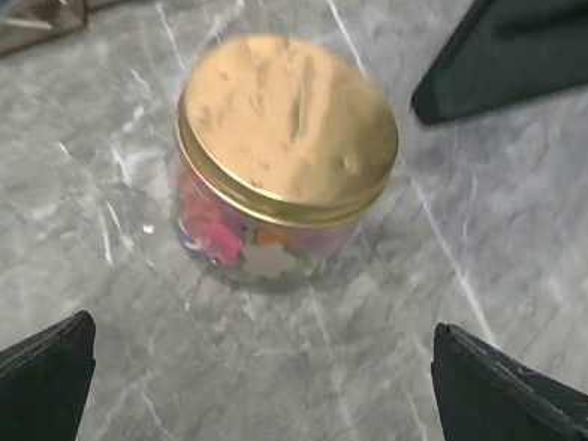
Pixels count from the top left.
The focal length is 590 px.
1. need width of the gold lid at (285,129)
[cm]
7.8 cm.
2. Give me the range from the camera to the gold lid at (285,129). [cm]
20.9 cm.
